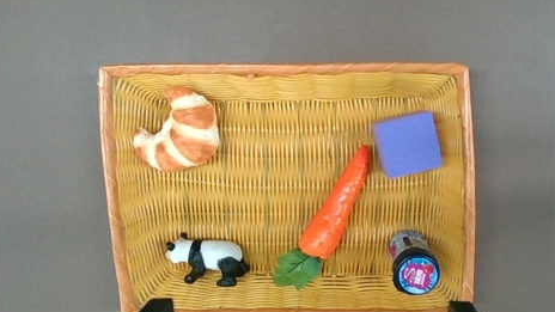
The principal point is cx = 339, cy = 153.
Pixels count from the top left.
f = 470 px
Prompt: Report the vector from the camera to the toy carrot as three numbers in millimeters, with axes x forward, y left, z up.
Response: (534, 49, -131)

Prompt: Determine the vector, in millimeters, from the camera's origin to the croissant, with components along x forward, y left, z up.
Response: (504, 168, 11)

